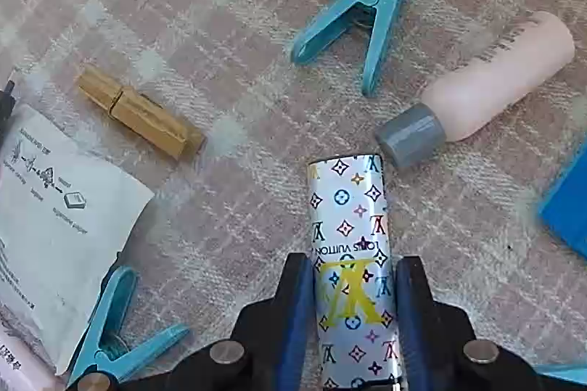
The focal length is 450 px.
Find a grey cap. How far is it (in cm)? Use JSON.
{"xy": [410, 137], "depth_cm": 12.5}
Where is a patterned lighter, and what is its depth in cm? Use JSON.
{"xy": [350, 206], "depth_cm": 12.3}
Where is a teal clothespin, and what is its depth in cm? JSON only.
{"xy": [104, 350], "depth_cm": 11.8}
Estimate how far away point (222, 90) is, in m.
0.151
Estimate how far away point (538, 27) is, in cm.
12.8
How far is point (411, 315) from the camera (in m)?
0.095
